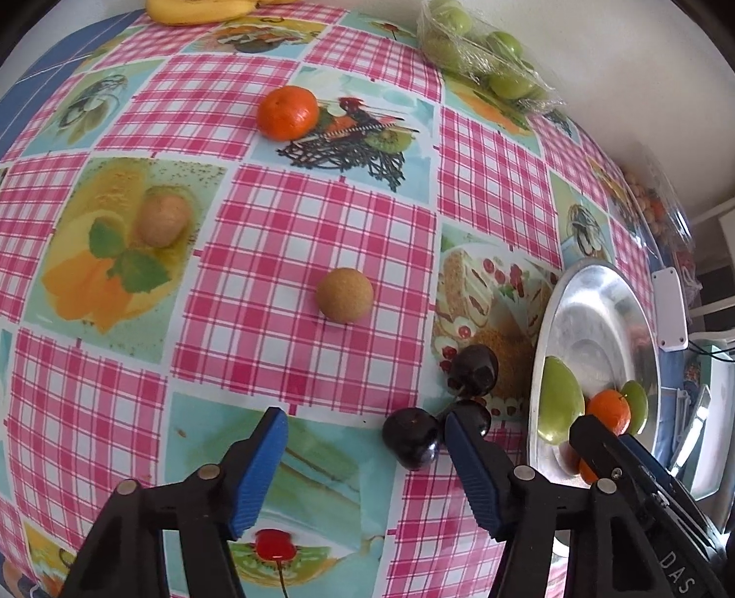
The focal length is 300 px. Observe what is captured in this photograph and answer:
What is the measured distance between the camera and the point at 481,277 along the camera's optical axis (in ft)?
0.594

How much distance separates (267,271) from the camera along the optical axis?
14.4 cm

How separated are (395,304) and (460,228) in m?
0.072

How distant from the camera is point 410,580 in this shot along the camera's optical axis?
0.377 feet

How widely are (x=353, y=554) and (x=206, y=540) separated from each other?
104mm

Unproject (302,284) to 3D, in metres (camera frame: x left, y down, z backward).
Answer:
(0.032, -0.008, -0.147)

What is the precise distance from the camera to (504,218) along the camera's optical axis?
0.206 meters

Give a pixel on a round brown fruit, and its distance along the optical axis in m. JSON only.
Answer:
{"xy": [344, 295], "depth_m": 0.129}

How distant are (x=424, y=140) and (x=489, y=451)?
0.206 m

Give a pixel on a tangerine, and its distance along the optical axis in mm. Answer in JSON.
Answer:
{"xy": [288, 110], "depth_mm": 143}

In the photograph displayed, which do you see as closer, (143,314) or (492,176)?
(143,314)

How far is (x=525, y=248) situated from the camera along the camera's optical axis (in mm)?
203

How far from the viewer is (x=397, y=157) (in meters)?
0.189

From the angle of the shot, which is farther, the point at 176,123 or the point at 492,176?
the point at 492,176

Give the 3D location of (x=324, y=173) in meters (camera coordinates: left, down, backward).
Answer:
(0.025, -0.076, -0.169)

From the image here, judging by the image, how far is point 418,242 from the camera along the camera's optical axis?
17.3 centimetres

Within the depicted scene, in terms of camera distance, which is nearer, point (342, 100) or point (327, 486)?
point (327, 486)

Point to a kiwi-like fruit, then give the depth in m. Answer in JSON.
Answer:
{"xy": [162, 219], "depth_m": 0.115}

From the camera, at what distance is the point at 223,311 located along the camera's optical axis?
132 millimetres

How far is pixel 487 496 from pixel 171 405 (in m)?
0.134
